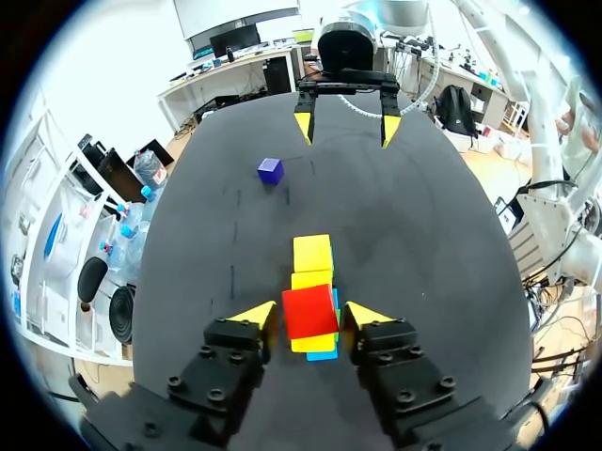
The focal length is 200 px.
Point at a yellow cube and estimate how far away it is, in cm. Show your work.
Pixel: (312, 254)
Edges: (293, 253), (331, 253)
Span in the image = 331 - 293 = 38 px
True span ~ 3.1 cm
Distance = focal length * true span / span in the image = 200 * 3.1 / 38 = 16.3 cm
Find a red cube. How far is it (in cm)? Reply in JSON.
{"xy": [310, 317], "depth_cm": 10.6}
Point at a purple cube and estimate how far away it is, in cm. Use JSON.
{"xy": [270, 169], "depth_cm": 30.0}
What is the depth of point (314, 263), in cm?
15.5
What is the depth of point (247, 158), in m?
0.372
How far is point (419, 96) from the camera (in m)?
1.485
